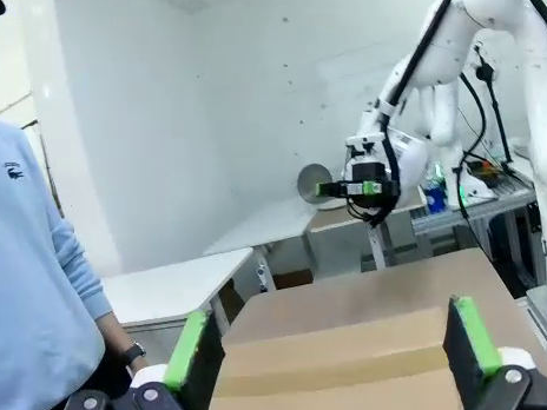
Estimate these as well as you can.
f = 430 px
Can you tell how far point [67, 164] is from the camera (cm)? Approximately 198.4 cm.
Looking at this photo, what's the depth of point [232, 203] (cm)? Approximately 355.8 cm.
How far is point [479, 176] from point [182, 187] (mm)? Approximately 1842 mm.
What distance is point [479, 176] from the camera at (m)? Approximately 1.969 m.
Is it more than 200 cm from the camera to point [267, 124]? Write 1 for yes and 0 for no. 1
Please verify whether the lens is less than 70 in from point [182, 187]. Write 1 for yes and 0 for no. 0
